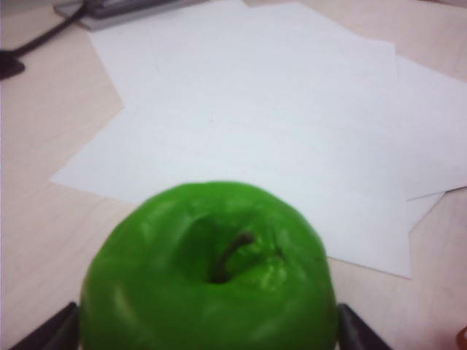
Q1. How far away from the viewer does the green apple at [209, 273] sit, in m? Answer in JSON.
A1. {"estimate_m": 0.096}

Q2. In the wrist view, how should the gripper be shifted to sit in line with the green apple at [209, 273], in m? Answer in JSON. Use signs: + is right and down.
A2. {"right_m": 0.000, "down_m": -0.008}

